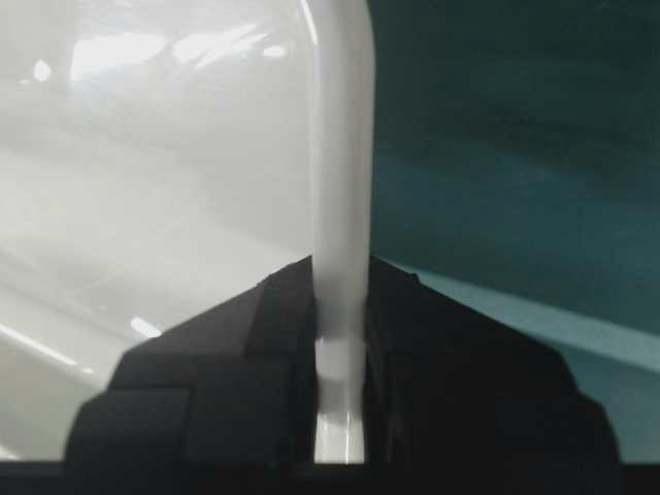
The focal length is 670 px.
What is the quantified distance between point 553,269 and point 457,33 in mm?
72

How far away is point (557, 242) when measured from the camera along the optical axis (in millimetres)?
187

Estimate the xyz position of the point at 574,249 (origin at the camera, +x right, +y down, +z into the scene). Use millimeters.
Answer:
(69, -2, 186)

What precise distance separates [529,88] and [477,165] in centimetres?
2.6

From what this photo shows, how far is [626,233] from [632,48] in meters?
0.05

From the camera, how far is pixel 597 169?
17.0 centimetres

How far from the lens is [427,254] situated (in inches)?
8.28

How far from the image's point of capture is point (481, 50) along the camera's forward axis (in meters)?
0.17

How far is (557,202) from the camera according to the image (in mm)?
180

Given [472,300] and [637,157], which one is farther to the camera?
[472,300]

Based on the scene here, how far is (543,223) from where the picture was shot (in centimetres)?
18.5

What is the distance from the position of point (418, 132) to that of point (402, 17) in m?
0.03

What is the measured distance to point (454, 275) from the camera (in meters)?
0.21

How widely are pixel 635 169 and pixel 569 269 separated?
0.116 ft

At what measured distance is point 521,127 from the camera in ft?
0.57

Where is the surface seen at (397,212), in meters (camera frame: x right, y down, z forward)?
(0.022, -0.014, 0.207)

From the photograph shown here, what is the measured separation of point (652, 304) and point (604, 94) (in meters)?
0.06

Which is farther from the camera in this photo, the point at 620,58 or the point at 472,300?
the point at 472,300

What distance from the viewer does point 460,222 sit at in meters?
0.20

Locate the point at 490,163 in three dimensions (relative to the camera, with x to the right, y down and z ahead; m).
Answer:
(0.045, -0.026, 0.182)
